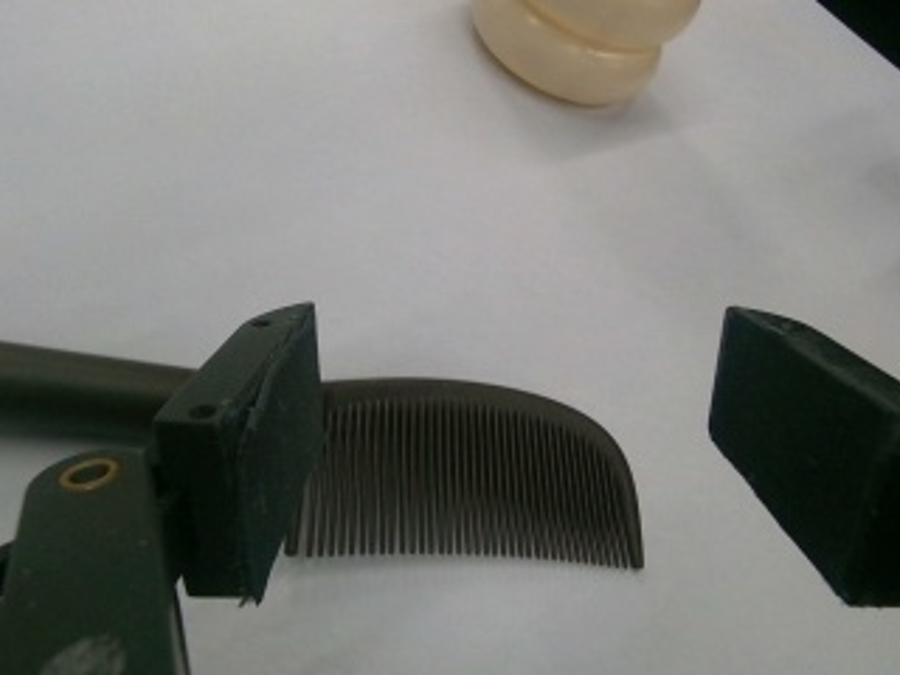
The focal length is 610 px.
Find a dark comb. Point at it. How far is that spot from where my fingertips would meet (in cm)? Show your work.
Where the fingertips would meet: pixel (510, 348), depth ≈ 11.2 cm
Dark comb: pixel (471, 471), depth ≈ 18.0 cm
Ahead = object depth − fingertip depth = 18.0 − 11.2 = 6.8 cm
Right of the fingertips ≈ -0.5 cm
Down from the fingertips ≈ 3.7 cm
Straight-line distance = √(ahead² + right² + down²) = √(6.8² + (-0.5)² + 3.7²) = 7.8 cm
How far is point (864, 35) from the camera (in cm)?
54.7
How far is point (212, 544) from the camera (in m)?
0.07
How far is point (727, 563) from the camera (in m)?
0.20
